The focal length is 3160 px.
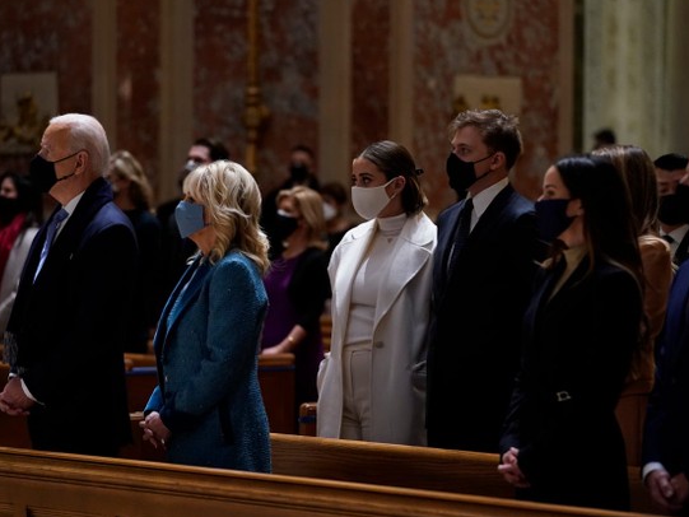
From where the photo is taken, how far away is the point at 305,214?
55.2 ft

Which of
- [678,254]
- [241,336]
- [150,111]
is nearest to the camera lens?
[241,336]

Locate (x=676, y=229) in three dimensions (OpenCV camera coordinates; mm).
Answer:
(1319, -114, 12529)

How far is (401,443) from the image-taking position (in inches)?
449

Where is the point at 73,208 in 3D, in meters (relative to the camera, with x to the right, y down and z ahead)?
(-0.92, -0.17, 10.75)

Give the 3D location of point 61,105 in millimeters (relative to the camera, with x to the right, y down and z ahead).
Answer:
(-2361, -1281, 26372)

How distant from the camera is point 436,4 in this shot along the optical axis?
87.2 ft

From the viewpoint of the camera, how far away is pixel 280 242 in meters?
17.7

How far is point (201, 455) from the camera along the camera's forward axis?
32.9 feet

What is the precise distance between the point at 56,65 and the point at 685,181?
60.1 ft

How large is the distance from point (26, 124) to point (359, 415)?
15396mm

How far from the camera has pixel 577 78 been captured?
32.7 m

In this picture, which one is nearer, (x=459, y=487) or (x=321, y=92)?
(x=459, y=487)

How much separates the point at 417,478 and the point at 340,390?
4.14 feet

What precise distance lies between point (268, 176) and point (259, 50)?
106 centimetres

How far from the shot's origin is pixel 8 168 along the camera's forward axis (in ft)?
88.2

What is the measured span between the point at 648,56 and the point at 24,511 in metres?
23.9

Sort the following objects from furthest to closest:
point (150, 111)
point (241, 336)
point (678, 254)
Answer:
point (150, 111) > point (678, 254) > point (241, 336)

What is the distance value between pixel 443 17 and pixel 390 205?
49.7 feet

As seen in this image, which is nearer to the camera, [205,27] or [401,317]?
[401,317]

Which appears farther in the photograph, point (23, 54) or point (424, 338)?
point (23, 54)

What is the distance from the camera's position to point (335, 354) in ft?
37.8

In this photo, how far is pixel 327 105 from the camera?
85.1 feet
